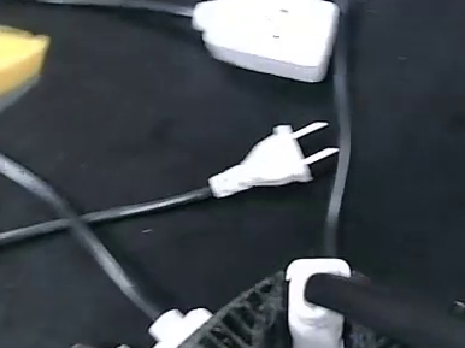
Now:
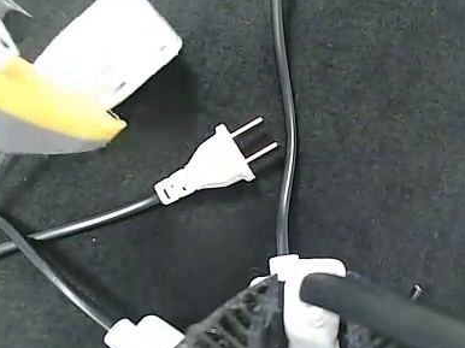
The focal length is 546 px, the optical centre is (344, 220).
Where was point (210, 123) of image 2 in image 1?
[269, 123]
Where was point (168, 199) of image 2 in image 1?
[221, 192]
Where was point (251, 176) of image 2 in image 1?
[307, 177]
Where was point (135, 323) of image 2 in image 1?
[183, 315]
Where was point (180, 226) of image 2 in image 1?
[231, 222]
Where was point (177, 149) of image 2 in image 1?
[235, 147]
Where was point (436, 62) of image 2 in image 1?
out of view
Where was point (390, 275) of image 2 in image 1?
[437, 289]
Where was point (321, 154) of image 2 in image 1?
[376, 164]
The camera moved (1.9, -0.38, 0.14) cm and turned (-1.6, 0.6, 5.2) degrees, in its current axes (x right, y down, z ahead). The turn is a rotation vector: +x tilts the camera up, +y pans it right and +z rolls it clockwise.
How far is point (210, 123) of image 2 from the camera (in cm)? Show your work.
Match in image 1: (269, 123)
Lens distortion: small
With the camera's turn undone = (269, 123) rotated by (1.6, -0.6, -5.2) degrees = (254, 115)
Disparity in x = 254 − 210 = 44 px
Pixels from centre = 254 − 344 = -90 px
Depth = (focal length × move right − pixels from centre × move ahead) / disparity = (546 × 1.9 − (-90) × 0.14) / 44 = (1037.4 − (-12.6)) / 44 = 1050 / 44 = 23.9 cm
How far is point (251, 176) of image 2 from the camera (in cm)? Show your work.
Match in image 1: (307, 177)
Lens distortion: small
With the camera's turn undone = (307, 177) rotated by (1.6, -0.6, -5.2) degrees = (297, 165)
Disparity in x = 297 − 251 = 46 px
Pixels from centre = 297 − 344 = -47 px
Depth = (focal length × move right − pixels from centre × move ahead) / disparity = (546 × 1.9 − (-47) × 0.14) / 46 = (1037.4 − (-6.58)) / 46 = 1043.98 / 46 = 22.7 cm
